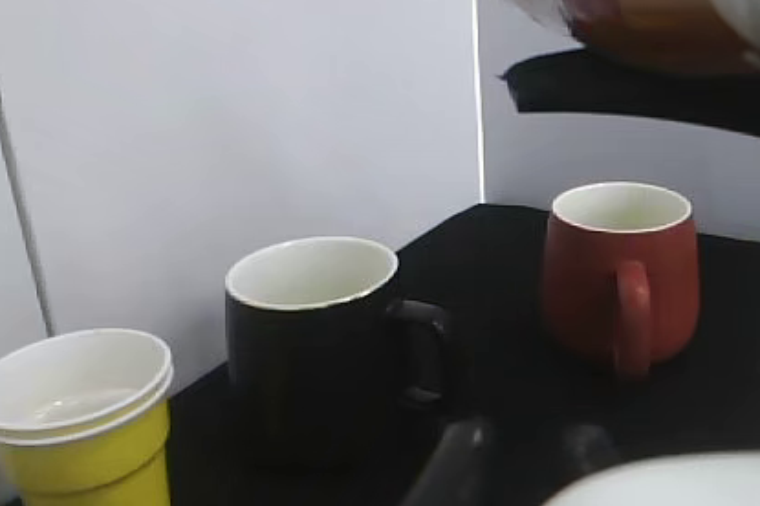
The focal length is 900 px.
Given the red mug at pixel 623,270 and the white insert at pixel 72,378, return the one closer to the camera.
The white insert is closer.

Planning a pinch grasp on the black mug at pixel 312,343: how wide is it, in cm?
That'd be about 10 centimetres.

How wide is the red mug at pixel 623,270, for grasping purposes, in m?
0.09 metres or so.

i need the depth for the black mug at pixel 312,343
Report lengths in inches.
The camera is 16 inches from the black mug at pixel 312,343.

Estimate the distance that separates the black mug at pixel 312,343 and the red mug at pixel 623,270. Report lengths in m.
approx 0.16 metres

